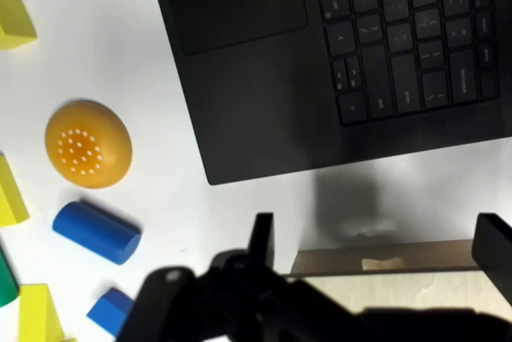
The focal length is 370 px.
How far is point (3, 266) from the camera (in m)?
0.339
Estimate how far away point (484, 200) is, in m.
0.275
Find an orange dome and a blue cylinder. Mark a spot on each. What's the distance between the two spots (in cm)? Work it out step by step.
Orange dome: at (89, 148), depth ~ 28.2 cm
Blue cylinder: at (89, 226), depth ~ 29.6 cm
Difference in the image plane ~ 6.2 cm
Depth difference = 29.6 - 28.2 = 1.4 cm
Total distance = sqrt(difference in the image plane**2 + depth difference**2) = sqrt(6.2**2 + 1.4**2) = 6.4 cm
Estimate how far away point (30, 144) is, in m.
0.308
